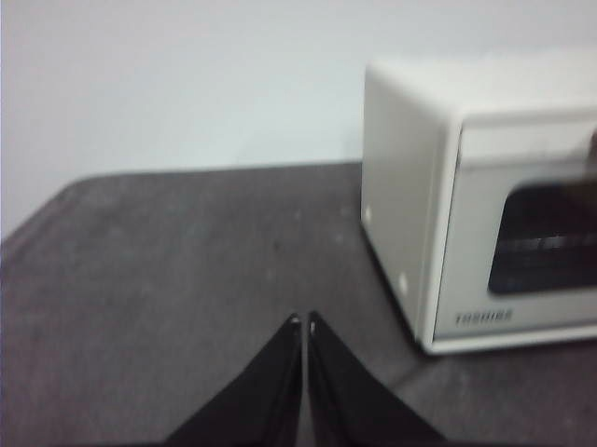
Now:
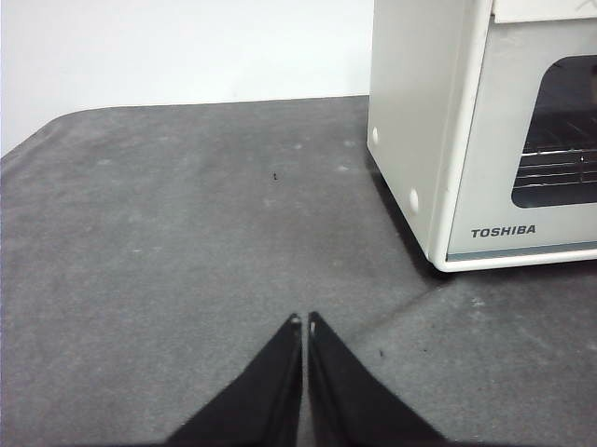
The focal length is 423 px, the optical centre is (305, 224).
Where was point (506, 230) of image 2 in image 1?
[486, 315]
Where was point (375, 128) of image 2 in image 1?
[368, 208]
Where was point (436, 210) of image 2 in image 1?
[422, 298]
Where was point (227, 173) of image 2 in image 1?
[231, 243]
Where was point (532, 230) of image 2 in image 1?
[509, 315]
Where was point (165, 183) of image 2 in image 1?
[174, 254]
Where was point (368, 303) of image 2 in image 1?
hidden
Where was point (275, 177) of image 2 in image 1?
[277, 247]
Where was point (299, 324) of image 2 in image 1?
on the gripper
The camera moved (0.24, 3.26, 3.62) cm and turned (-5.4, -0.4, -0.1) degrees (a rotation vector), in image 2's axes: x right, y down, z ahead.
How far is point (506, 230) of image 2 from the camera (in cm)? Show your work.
Match in image 1: (486, 315)
Lens distortion: small
Corrected for the turn = (486, 315) rotated by (5.4, 0.4, 0.1) degrees = (487, 275)
Parallax in y = 275 − 230 = 45 px
Pixels from centre = 275 − 224 = 51 px
Depth = (focal length × move down − pixels from centre × move ahead) / parallax = (423 × 3.26 − 51 × 3.62) / 45 = (1378.98 − 184.62) / 45 = 1194.36 / 45 = 26.5 cm
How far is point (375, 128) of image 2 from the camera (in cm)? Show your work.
Match in image 1: (368, 208)
Lens distortion: small
Corrected for the turn = (368, 208) rotated by (5.4, 0.4, 0.1) degrees = (372, 168)
Parallax in y = 168 − 128 = 40 px
Pixels from centre = 168 − 224 = -56 px
Depth = (focal length × move down − pixels from centre × move ahead) / parallax = (423 × 3.26 − (-56) × 3.62) / 40 = (1378.98 − (-202.72)) / 40 = 1581.7 / 40 = 39.5 cm
